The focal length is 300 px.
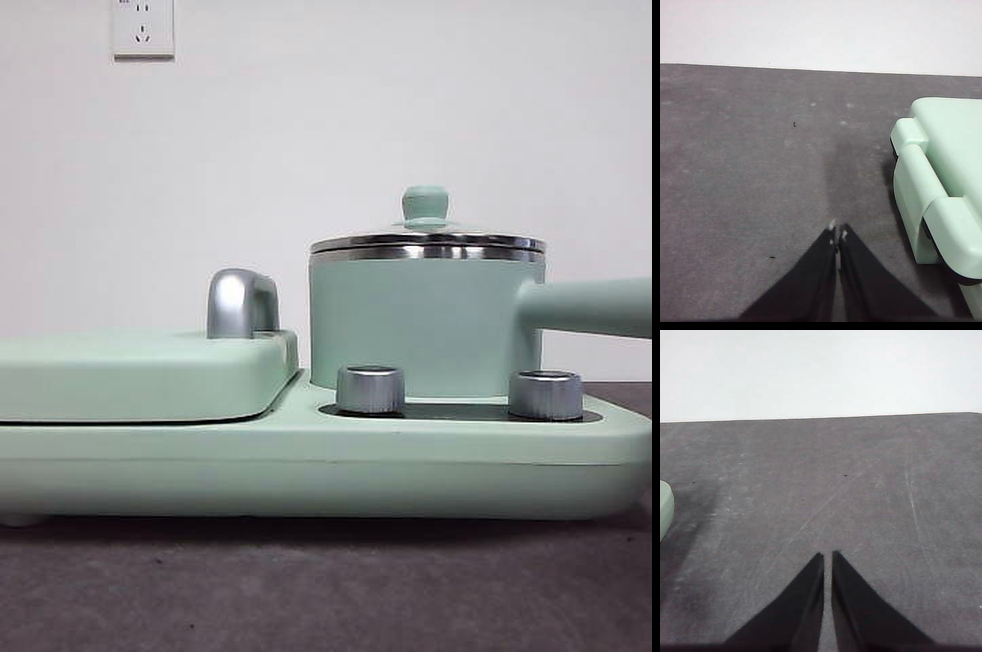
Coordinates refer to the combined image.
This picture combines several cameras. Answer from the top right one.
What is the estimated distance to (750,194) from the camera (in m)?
0.32

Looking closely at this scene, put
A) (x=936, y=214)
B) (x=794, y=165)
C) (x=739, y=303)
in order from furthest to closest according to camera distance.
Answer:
1. (x=794, y=165)
2. (x=739, y=303)
3. (x=936, y=214)

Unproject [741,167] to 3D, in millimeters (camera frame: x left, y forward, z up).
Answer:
(91, 357, -8)

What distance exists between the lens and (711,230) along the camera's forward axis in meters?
0.28

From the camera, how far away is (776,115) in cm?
47.8

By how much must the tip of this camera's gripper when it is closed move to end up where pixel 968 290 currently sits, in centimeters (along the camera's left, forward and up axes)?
(-8.5, 6.6, -5.2)

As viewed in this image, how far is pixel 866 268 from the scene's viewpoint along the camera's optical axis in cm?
8.4

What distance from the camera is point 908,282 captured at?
23.6 centimetres

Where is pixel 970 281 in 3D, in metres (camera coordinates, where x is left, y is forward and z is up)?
(-0.087, 0.174, -0.070)

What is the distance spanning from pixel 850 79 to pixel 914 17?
18.6 centimetres

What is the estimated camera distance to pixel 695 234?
10.69 inches

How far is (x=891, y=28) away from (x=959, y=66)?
0.19 m

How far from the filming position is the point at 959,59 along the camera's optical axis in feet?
2.24

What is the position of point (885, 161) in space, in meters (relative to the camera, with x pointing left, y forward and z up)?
(-0.081, 0.380, -0.001)

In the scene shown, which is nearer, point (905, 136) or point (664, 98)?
point (905, 136)

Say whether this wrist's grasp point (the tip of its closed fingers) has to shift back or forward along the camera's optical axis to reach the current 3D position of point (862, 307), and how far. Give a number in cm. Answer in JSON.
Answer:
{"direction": "back", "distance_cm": 5.2}

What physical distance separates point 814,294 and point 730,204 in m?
0.25

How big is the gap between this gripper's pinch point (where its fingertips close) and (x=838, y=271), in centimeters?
13.4

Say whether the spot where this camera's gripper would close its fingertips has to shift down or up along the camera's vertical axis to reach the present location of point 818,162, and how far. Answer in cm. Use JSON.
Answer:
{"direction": "up", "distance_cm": 2.8}

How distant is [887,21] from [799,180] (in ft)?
1.50

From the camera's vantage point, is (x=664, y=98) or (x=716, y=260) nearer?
(x=716, y=260)

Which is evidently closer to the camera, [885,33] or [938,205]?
[938,205]

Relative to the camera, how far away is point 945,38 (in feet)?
2.15

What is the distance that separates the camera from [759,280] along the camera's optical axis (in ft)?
0.77

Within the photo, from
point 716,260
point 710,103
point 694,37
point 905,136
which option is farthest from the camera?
point 694,37

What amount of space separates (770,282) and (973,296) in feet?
0.46

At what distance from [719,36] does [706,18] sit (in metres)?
0.04
